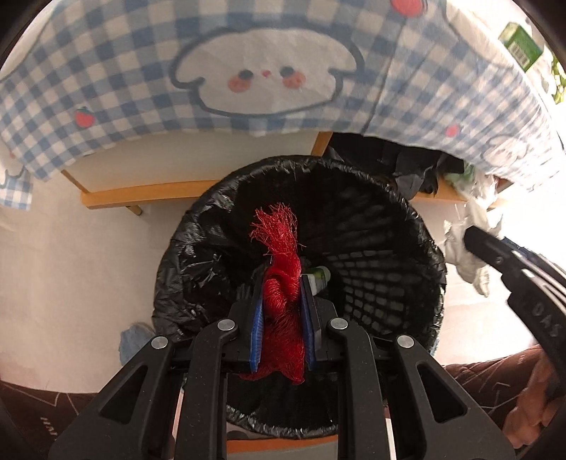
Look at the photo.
From the look of it, the black-lined bin at (x=389, y=283) is 25.5 cm from the camera.
The vector from the black-lined bin at (x=389, y=283) to the surface at (x=315, y=321) has a length of 22.3 cm.
The camera's distance to the surface at (x=315, y=321) comes out to 7.7 cm.
